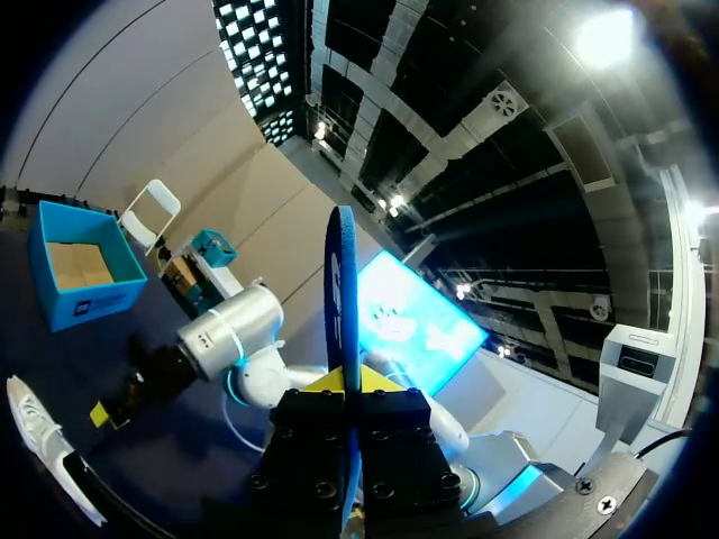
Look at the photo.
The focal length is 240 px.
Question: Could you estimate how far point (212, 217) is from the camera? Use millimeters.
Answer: 2177 millimeters

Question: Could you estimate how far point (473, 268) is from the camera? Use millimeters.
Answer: 6158 millimeters

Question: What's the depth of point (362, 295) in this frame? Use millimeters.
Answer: 1779 millimeters

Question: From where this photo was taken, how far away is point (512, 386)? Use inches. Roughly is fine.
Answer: 76 inches

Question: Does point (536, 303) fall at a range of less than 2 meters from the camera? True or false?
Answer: false

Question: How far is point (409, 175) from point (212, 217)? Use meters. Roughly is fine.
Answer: 4.78 meters

